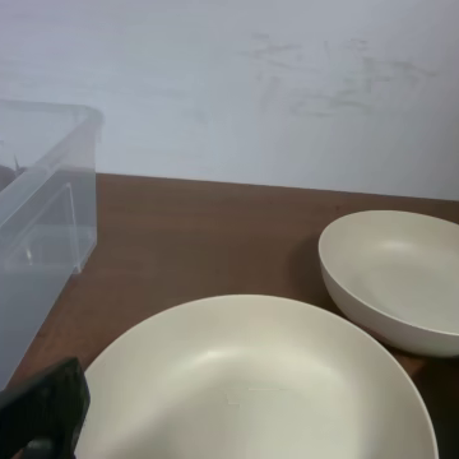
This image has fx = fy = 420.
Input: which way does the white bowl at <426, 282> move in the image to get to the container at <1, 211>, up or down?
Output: up
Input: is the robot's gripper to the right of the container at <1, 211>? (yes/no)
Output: yes
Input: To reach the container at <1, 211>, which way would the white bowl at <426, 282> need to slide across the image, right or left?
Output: left
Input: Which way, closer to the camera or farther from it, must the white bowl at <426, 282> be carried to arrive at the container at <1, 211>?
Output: closer
